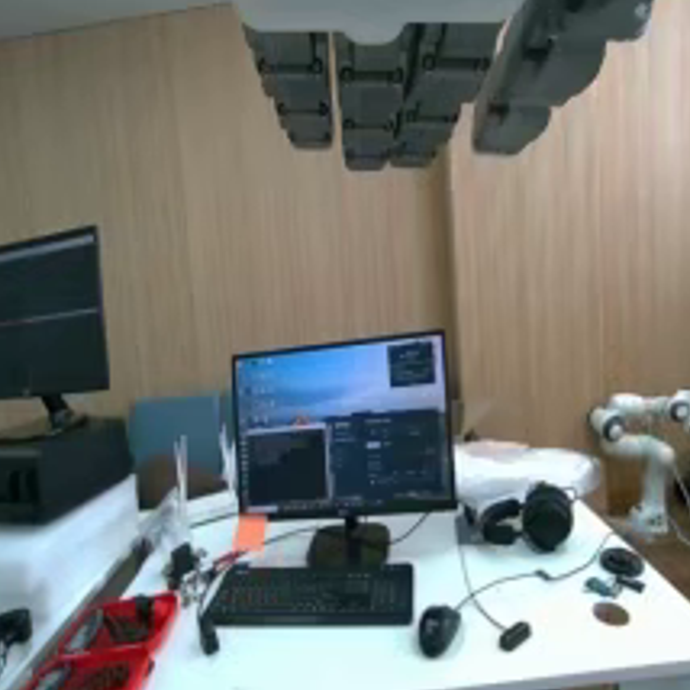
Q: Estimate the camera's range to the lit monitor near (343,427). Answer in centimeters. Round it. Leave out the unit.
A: 110
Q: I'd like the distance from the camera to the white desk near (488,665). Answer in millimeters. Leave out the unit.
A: 750
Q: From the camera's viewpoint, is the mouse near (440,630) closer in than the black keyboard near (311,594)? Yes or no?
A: Yes
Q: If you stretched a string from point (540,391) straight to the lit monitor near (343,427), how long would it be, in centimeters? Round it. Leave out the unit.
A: 184
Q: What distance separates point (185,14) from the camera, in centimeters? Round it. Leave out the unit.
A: 279
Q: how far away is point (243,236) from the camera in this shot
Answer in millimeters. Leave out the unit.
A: 2867
